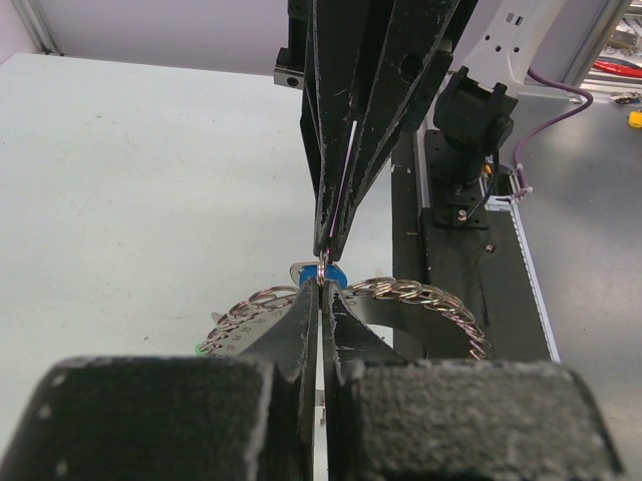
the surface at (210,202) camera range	0.510 metres
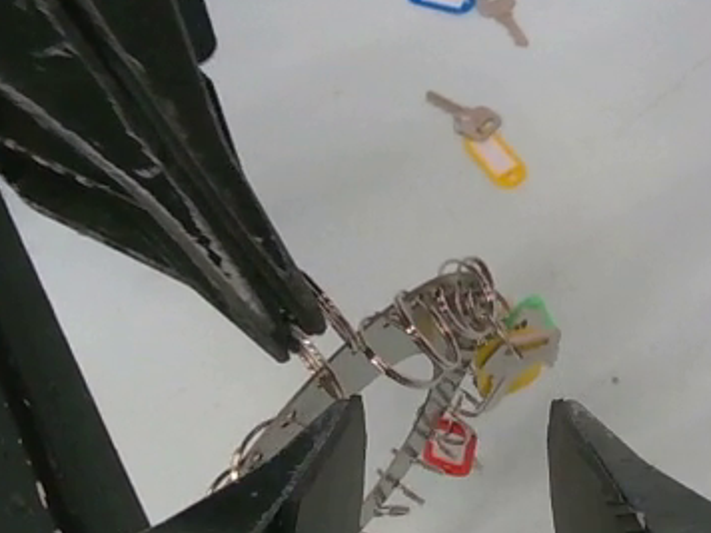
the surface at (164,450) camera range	0.430 metres
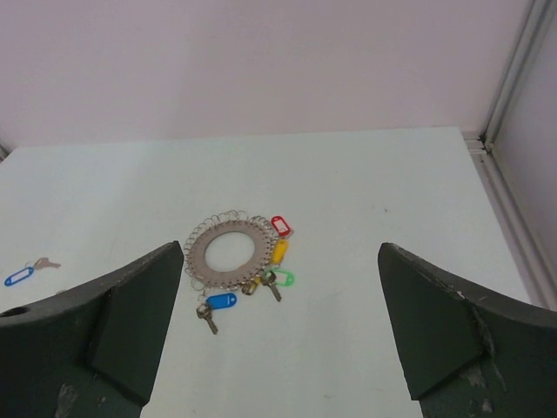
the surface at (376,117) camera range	0.717 metres
